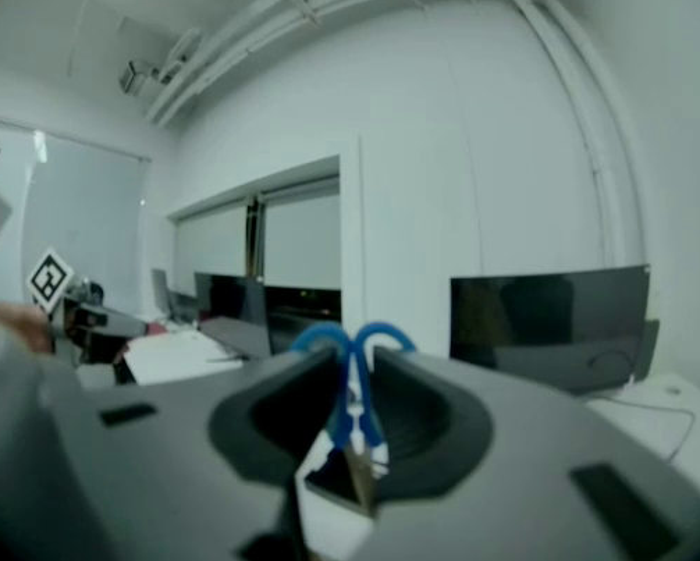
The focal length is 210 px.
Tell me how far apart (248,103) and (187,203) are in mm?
1025

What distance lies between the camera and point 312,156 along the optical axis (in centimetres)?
92.0

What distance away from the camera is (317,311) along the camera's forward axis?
3.944ft

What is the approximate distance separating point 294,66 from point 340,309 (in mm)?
1674

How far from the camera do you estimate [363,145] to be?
839 millimetres

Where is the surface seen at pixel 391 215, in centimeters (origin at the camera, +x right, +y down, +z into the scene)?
(17.2, -26.6, 82.0)

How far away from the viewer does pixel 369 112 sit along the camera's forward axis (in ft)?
2.661

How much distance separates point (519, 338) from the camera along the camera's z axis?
1.543 feet

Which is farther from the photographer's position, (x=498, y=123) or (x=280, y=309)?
(x=280, y=309)

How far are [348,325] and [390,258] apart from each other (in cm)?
33.8

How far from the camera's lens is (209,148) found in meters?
1.411

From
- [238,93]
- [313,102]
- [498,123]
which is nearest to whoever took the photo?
[498,123]

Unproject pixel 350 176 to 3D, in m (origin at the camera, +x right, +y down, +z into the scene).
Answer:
(-0.001, -0.457, 0.847)

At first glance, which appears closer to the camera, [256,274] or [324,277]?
[324,277]

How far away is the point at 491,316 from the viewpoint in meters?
0.496

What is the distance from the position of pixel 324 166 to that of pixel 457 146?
2.101ft

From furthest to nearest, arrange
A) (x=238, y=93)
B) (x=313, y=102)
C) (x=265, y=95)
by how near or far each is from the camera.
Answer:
(x=238, y=93), (x=265, y=95), (x=313, y=102)

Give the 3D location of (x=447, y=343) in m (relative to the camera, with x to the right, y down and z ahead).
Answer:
(0.374, 0.250, 0.771)

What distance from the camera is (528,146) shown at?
55.8 cm

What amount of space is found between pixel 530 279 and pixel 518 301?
6.5cm

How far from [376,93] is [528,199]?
849mm

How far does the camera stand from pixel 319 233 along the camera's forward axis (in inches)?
45.50
